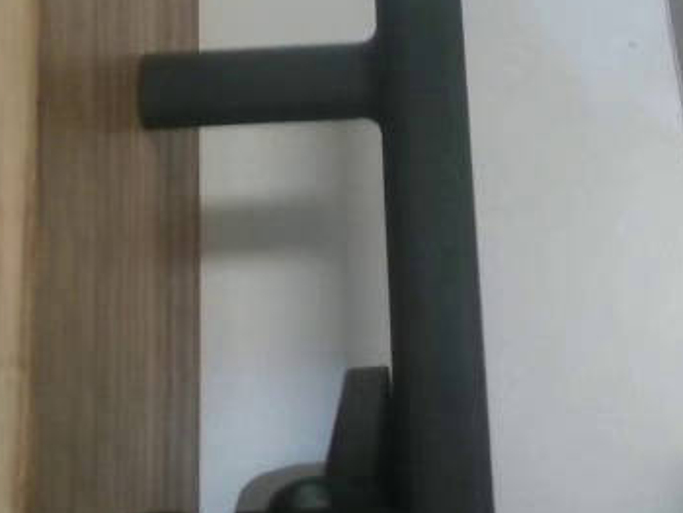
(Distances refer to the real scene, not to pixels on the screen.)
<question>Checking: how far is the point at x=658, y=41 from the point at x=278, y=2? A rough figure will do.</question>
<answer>Straight line: 9 centimeters.</answer>
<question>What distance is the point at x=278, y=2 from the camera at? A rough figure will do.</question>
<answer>Around 28 centimeters.</answer>
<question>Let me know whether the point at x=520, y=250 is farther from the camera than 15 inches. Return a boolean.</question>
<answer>false</answer>
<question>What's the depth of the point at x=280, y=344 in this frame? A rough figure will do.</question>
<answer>26 centimeters, roughly.</answer>
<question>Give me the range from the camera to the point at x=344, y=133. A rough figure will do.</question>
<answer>About 27 centimeters.</answer>
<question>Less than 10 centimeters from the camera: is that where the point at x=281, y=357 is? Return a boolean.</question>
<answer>false</answer>
